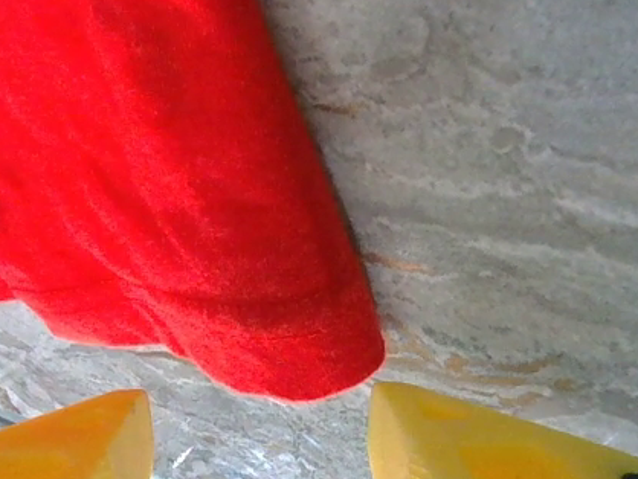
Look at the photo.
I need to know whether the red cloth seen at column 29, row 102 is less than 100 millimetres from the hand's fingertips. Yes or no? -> Yes
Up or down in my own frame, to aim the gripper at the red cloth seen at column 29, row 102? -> Up
